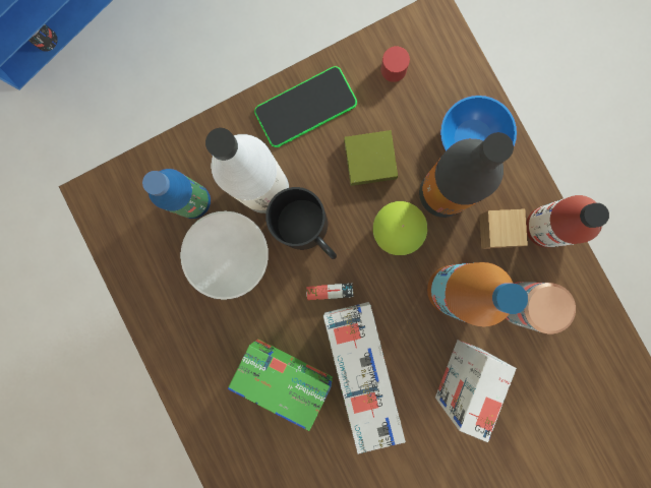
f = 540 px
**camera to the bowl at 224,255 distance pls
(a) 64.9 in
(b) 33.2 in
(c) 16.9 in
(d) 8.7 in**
b

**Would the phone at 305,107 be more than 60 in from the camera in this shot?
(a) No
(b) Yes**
a

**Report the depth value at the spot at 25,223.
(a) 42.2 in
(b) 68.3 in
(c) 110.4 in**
b

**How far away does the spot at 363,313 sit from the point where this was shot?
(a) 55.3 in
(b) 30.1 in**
b

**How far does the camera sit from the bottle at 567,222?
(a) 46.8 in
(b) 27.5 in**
b

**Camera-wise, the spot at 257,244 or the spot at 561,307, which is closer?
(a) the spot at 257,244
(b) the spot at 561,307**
b

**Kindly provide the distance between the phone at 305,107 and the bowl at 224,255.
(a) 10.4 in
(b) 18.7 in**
a

